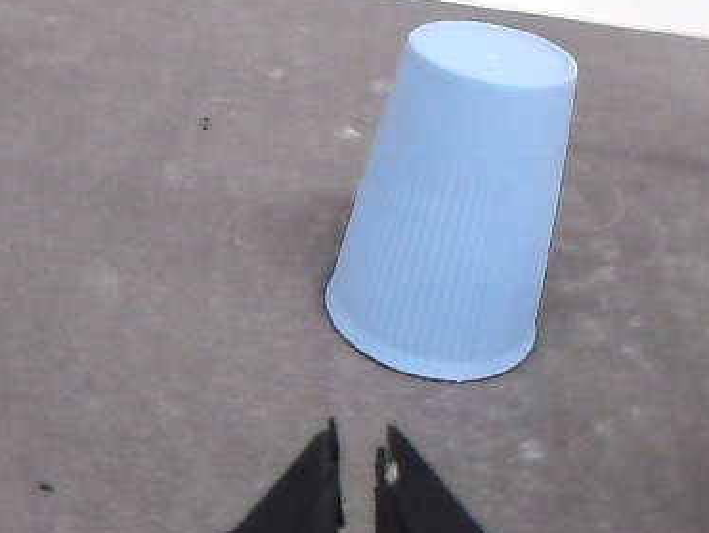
Looking at this photo, would you say pixel column 539, row 354 is nearer to the camera than pixel column 224, row 167?
=> yes
Find the distance between pixel column 81, row 163 and the camera. Answer in centimetres.
=> About 40.6 cm.
Pixel column 230, row 237 is how far from the camera? Answer in centimetres.
=> Close to 37.2 cm.
the depth at pixel column 608, row 29? Answer in centimetres.
=> Somewhere near 69.7 cm.
Depth reading at pixel column 455, row 169? Answer in centimetres.
=> 27.9 cm.
How far from the camera would you say pixel column 666, row 319 is? Answer in centimetres.
=> I'd estimate 36.8 cm.
Distance of pixel column 455, row 169 relative to pixel column 81, row 163? Answer in centimetres.
=> About 20.6 cm.
